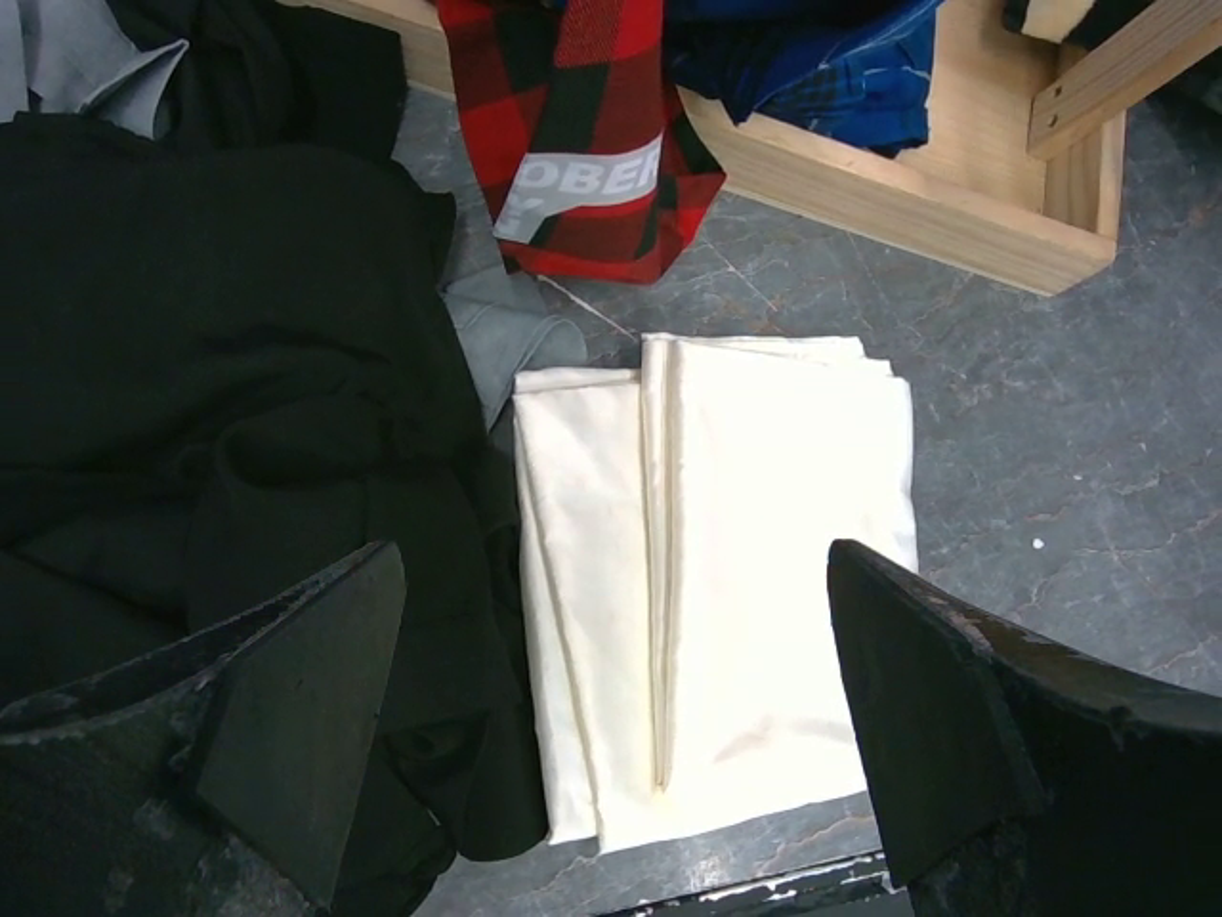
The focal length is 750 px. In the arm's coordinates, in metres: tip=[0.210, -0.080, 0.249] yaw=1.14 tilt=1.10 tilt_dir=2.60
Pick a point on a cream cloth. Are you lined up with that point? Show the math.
Cream cloth: at (690, 491)
Going straight down, the gripper lands at: (520, 591)
Offset right in the image ~ 0.085 m
Offset up in the image ~ 0.050 m
Image right, in the arm's axes = (cos(yaw), sin(yaw)) = (cos(1.14), sin(1.14)) = (0.418, 0.909)
Image up, in the arm's axes = (-sin(yaw), cos(yaw)) = (-0.909, 0.418)
Move = offset right * image right + offset up * image up = 0.085 * (0.418, 0.909) + 0.050 * (-0.909, 0.418) = (-0.010, 0.098) m
New position = tip + move = (0.210, -0.080) + (-0.010, 0.098) = (0.200, 0.018) m
Distance to move = sqrt((-0.010)**2 + 0.098**2) = 0.099 m
Lined up (within 0.02 m)? 0.099 >= 0.02, so no
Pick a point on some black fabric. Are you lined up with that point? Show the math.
Black fabric: at (239, 402)
Going straight down, the gripper lands at: (520, 591)
Offset right in the image ~ -0.122 m
Offset up in the image ~ 0.077 m
Image right, in the arm's axes = (cos(yaw), sin(yaw)) = (cos(1.14), sin(1.14)) = (0.418, 0.909)
Image up, in the arm's axes = (-sin(yaw), cos(yaw)) = (-0.909, 0.418)
Move = offset right * image right + offset up * image up = -0.122 * (0.418, 0.909) + 0.077 * (-0.909, 0.418) = (-0.121, -0.079) m
New position = tip + move = (0.210, -0.080) + (-0.121, -0.079) = (0.089, -0.159) m
Distance to move = sqrt((-0.121)**2 + (-0.079)**2) = 0.145 m
Lined up (within 0.02 m)? 0.145 >= 0.02, so no
